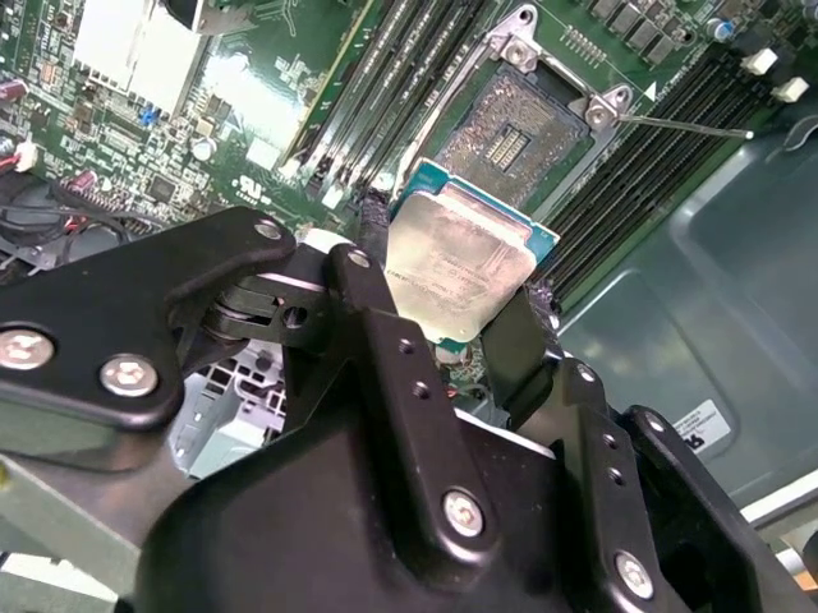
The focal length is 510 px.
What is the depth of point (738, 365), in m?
0.187
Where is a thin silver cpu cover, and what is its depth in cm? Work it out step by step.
Position in the image: (458, 256)
Opposite edges: (390, 231), (507, 300)
Size in the image = √((507 - 390)² + (300 - 231)²) = 136 px
Real size ≈ 4.1 cm
Depth = focal length · real size / size in the image = 510 · 4.1 / 136 = 15.4 cm
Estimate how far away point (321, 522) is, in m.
0.060
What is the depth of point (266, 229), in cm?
10.5
